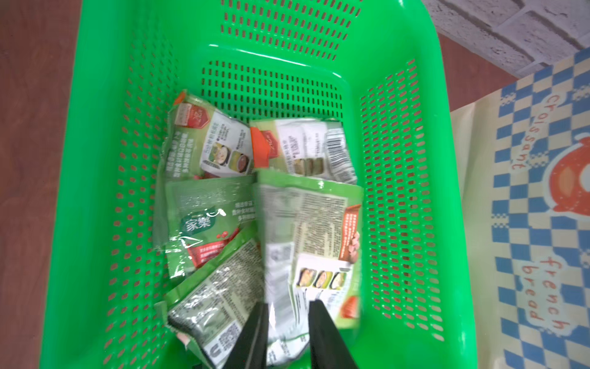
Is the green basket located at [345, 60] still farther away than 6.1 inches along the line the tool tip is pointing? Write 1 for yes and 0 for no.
1
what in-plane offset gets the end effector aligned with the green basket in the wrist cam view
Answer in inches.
right: 2.6 inches, up: 4.1 inches
